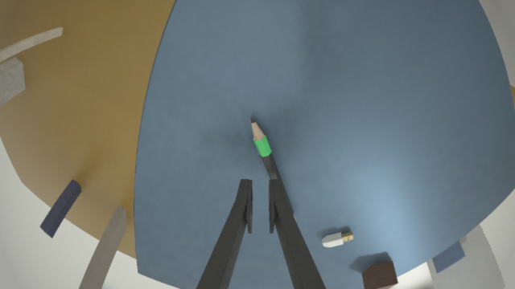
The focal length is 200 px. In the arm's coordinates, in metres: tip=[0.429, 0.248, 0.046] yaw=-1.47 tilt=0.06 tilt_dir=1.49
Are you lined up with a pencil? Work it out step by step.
Pencil: pixel (267, 157)
Going straight down, the gripper lands at: (261, 168)
Error right in the image ≈ 0.004 m
Error up in the image ≈ 0.016 m
Image right, in the arm's axes = (cos(yaw), sin(yaw)) = (cos(-1.47), sin(-1.47)) = (0.101, -0.995)
Image up, in the arm's axes = (-sin(yaw), cos(yaw)) = (0.995, 0.101)
Move = error right × image right + error up × image up = 0.004 × (0.101, -0.995) + 0.016 × (0.995, 0.101) = (0.016, -0.002) m
New position = tip + move = (0.429, 0.248) + (0.016, -0.002) = (0.445, 0.246) m
Length of the move = √(0.016² + (-0.002)²) = 0.016 m
Lined up (within 0.02 m)? 0.016 < 0.02, so yes
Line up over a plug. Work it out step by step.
Plug: pixel (336, 239)
Going straight down, the gripper lands at: (261, 168)
Error right in the image ≈ 0.078 m
Error up in the image ≈ -0.094 m
Image right, in the arm's axes = (cos(yaw), sin(yaw)) = (cos(-1.47), sin(-1.47)) = (0.101, -0.995)
Image up, in the arm's axes = (-sin(yaw), cos(yaw)) = (0.995, 0.101)
Move = error right × image right + error up × image up = 0.078 × (0.101, -0.995) + (-0.094) × (0.995, 0.101) = (-0.086, -0.087) m
New position = tip + move = (0.429, 0.248) + (-0.086, -0.087) = (0.343, 0.161) m
Length of the move = √((-0.086)² + (-0.087)²) = 0.122 m
Lined up before the move (within 0.02 m)? 0.122 ≥ 0.02, so no
